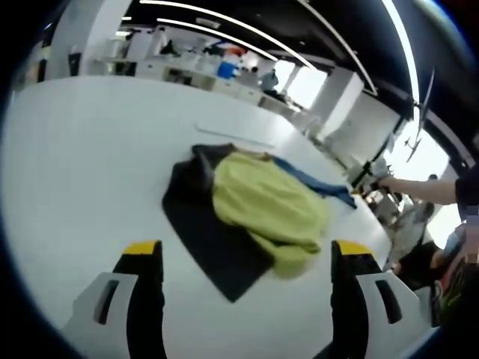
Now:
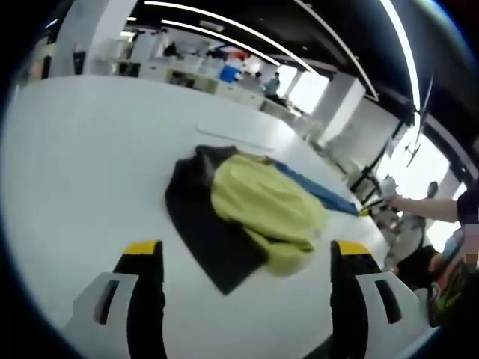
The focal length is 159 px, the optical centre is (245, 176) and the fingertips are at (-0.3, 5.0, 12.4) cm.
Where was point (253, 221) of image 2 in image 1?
[257, 223]
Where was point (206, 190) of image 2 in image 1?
[208, 192]
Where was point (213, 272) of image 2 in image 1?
[215, 275]
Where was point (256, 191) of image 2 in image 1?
[257, 190]
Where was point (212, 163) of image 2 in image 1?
[210, 162]
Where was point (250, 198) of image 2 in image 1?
[251, 198]
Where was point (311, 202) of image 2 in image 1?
[314, 200]
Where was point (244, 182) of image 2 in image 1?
[244, 182]
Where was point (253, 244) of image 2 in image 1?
[258, 248]
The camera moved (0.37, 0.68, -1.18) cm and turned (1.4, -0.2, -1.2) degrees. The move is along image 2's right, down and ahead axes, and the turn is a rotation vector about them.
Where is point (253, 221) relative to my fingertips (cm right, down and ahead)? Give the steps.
In image 1: (257, 223)
Lens distortion: small
Corrected for the turn = (257, 223) rotated by (-1.4, 0.2, 1.2) degrees = (257, 228)
Shift in y = 228 − 221 = 7 px, too small to triangulate
Depth by eye ≈ 23.9 cm
Right of the camera = (x − centre x) × depth ÷ focal length = (253 − 245) × 23.9 ÷ 159 = 1.2 cm
Down from the camera = (y − centre y) × depth ÷ focal length = (221 − 176) × 23.9 ÷ 159 = 6.8 cm
Offset = (right, down, depth) − fingertips = (1.2, 6.8, 23.9) − (-0.3, 5.0, 12.4) = (1.5, 1.8, 11.5) cm
Would the fingertips close on that exact spot? no
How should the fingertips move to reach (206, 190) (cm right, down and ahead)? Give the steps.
In image 1: (208, 192)
Lens distortion: small
Corrected for the turn = (208, 192) rotated by (-1.4, 0.2, 1.2) degrees = (208, 195)
Shift in y = 195 − 190 = 5 px, too small to triangulate
Depth by eye ≈ 25.2 cm
Right of the camera = (x − centre x) × depth ÷ focal length = (206 − 245) × 25.2 ÷ 159 = -6.2 cm
Down from the camera = (y − centre y) × depth ÷ focal length = (190 − 176) × 25.2 ÷ 159 = 2.2 cm
Offset = (right, down, depth) − fingertips = (-6.2, 2.2, 25.2) − (-0.3, 5.0, 12.4) = (-5.9, -2.8, 12.8) cm
Would the fingertips close on that exact spot? no
